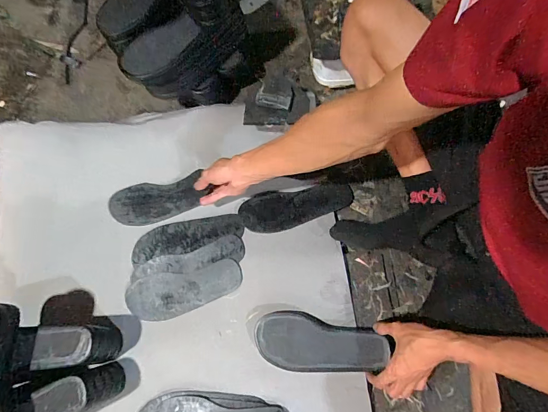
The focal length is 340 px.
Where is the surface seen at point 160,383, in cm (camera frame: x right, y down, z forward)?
(-21.8, 34.3, 66.8)

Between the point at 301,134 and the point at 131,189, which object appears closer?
the point at 301,134

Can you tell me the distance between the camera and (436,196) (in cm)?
58.6

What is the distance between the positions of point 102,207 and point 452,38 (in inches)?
30.07

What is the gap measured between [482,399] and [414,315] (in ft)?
0.600

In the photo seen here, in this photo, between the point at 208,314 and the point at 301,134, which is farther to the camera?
the point at 208,314

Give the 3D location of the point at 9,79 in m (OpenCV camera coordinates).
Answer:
(-0.684, -0.329, 0.926)

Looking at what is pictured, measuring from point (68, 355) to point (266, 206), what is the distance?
43.8cm

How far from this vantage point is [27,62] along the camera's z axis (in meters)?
0.914

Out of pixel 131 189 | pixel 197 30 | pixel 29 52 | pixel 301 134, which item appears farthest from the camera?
pixel 29 52

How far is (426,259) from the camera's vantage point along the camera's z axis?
657 mm

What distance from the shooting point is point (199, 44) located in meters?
0.713

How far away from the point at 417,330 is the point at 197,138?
0.620m

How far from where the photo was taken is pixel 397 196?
715 millimetres

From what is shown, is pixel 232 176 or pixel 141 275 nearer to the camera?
pixel 232 176

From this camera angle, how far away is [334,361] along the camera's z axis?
596mm

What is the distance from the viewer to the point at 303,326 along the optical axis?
624 millimetres

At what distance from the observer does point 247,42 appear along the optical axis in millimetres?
779

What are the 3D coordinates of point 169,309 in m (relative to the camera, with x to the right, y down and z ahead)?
(-0.210, 0.210, 0.701)

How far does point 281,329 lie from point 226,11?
697 millimetres

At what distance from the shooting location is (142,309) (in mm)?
708

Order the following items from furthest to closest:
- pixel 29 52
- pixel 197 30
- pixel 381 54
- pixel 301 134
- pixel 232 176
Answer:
pixel 29 52, pixel 197 30, pixel 232 176, pixel 381 54, pixel 301 134

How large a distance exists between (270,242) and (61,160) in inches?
19.61
